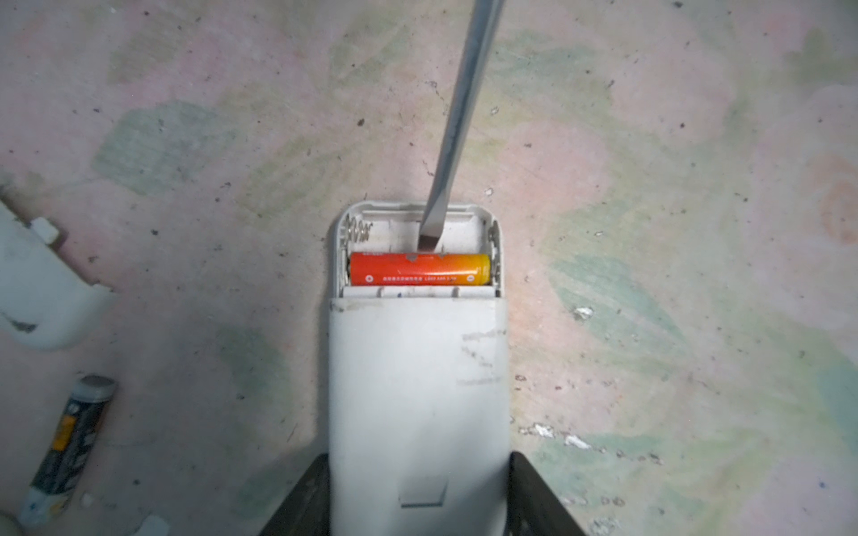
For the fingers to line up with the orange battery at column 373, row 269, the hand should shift 12mm left.
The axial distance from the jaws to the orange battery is 24mm.
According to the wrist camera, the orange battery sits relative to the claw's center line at 52mm up.
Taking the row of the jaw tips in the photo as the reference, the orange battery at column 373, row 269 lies above it.
